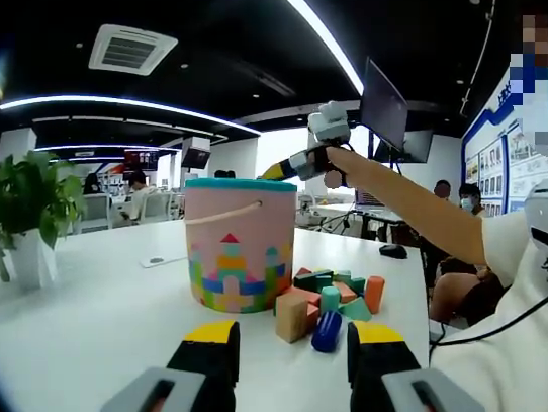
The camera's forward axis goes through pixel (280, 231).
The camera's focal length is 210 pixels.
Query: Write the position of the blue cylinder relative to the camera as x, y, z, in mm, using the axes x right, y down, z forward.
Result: (47, 123, 235)
